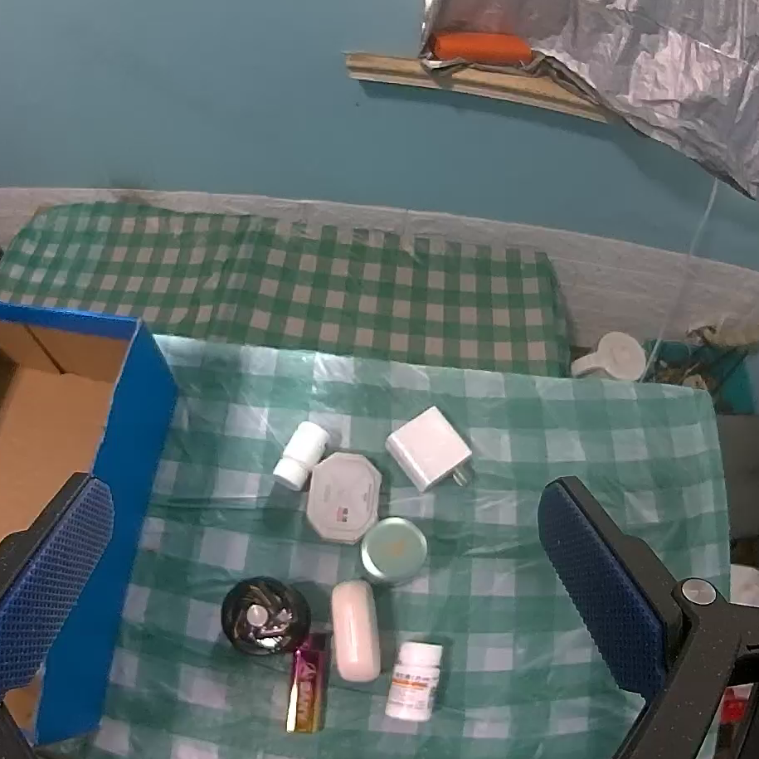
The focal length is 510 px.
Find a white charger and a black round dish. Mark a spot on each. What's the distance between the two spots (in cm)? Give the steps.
White charger: at (427, 449), depth ~ 38.3 cm
Black round dish: at (264, 615), depth ~ 30.9 cm
Offset across the image ~ 15.7 cm
Depth offset = 38.3 - 30.9 = 7.4 cm
Distance = sqrt(offset across the image**2 + depth offset**2) = sqrt(15.7**2 + 7.4**2) = 17.4 cm
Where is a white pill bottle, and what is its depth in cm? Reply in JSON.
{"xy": [303, 453], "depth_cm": 38.5}
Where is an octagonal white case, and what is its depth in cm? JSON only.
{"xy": [344, 494], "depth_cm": 37.0}
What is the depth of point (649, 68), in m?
0.59
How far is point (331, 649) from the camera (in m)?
0.32
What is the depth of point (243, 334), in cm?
86.4
